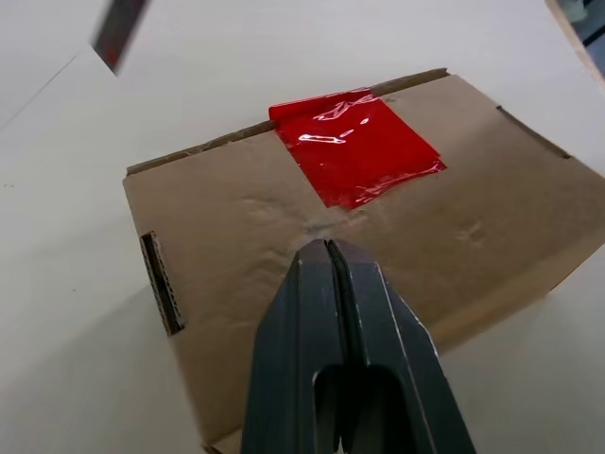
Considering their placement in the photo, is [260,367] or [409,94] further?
[409,94]

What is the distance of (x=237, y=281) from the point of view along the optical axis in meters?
0.10

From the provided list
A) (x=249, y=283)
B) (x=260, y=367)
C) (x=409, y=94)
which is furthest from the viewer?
(x=409, y=94)

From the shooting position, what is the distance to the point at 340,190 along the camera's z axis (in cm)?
12.0

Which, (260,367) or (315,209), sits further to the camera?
(315,209)

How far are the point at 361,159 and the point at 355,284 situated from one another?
67mm

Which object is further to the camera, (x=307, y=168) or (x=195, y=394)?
(x=307, y=168)

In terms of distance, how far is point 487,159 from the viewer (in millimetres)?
128

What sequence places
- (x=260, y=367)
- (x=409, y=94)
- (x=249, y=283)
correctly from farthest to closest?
1. (x=409, y=94)
2. (x=249, y=283)
3. (x=260, y=367)

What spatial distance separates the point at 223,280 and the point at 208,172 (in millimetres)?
43

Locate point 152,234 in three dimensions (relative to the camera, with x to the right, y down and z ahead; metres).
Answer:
(-0.045, 0.002, 0.111)

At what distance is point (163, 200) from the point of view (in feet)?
0.39

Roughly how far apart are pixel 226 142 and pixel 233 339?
0.07 metres

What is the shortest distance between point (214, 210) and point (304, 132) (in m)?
0.05

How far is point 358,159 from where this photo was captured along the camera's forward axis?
12.9 centimetres

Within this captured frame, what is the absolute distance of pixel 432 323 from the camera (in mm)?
94

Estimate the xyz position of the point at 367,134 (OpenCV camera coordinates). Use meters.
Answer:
(0.024, -0.034, 0.136)

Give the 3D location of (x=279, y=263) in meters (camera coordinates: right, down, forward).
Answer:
(-0.006, 0.010, 0.104)

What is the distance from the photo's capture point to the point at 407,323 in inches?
2.53

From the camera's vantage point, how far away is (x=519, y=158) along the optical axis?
0.13 m

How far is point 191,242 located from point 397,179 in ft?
0.22

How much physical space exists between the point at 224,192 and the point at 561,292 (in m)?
0.14

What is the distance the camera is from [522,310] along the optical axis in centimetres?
14.0
